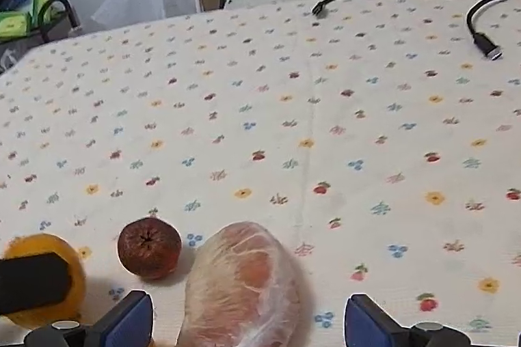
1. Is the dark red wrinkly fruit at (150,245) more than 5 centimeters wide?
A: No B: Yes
A
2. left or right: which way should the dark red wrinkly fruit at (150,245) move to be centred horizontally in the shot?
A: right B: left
A
